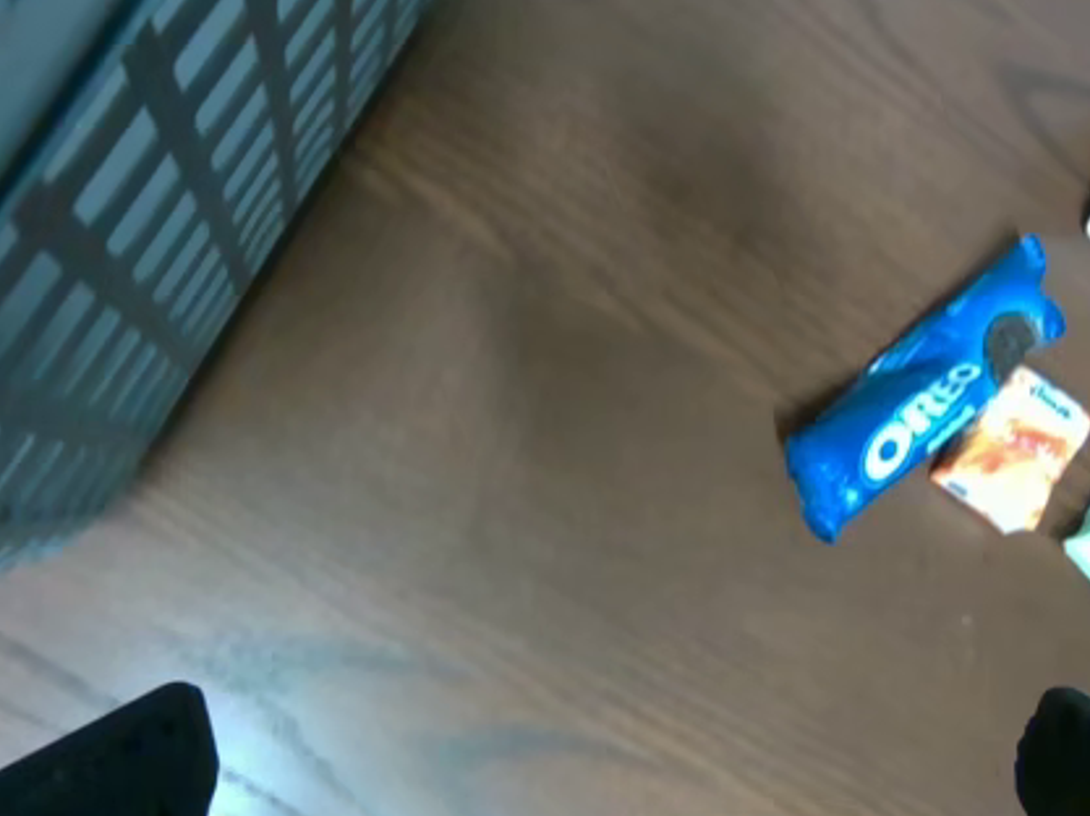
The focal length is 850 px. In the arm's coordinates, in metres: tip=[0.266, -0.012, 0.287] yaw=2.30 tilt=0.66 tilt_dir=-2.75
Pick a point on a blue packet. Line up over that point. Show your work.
Blue packet: pixel (924, 391)
Where the gripper would land: (441, 609)
Error right in the image ~ 0.222 m
Error up in the image ~ 0.106 m
Image right, in the arm's axes = (cos(yaw), sin(yaw)) = (cos(2.30), sin(2.30)) = (-0.666, 0.746)
Image up, in the arm's axes = (-sin(yaw), cos(yaw)) = (-0.746, -0.666)
Move = error right * image right + error up * image up = 0.222 * (-0.666, 0.746) + 0.106 * (-0.746, -0.666) = (-0.227, 0.095) m
Target = tip + move = (0.266, -0.012) + (-0.227, 0.095) = (0.039, 0.083) m
Distance to move = sqrt((-0.227)**2 + 0.095**2) = 0.246 m
Already lined up (within 0.02 m)? 0.246 >= 0.02, so no
